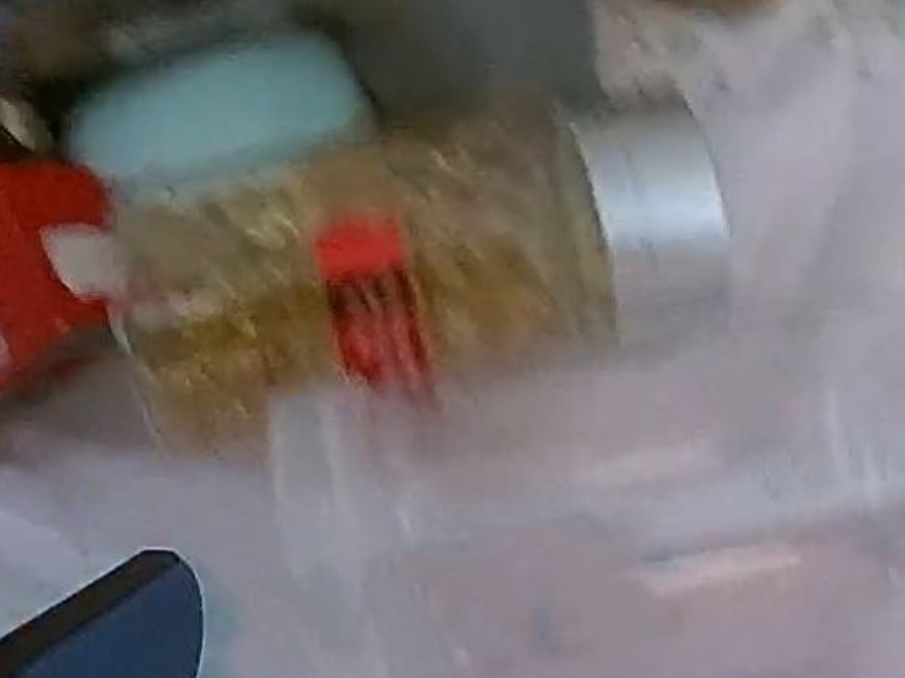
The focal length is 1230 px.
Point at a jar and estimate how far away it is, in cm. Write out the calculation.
Pixel: (390, 261)
Opposite edges: (123, 331), (718, 187)
Size in the image = √((718 - 123)² + (331 - 187)²) = 612 px
Real size ≈ 9.0 cm
Distance = focal length · real size / size in the image = 1230 · 9.0 / 612 = 18.1 cm
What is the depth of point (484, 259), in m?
0.176
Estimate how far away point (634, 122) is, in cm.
18.7
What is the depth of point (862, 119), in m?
0.239
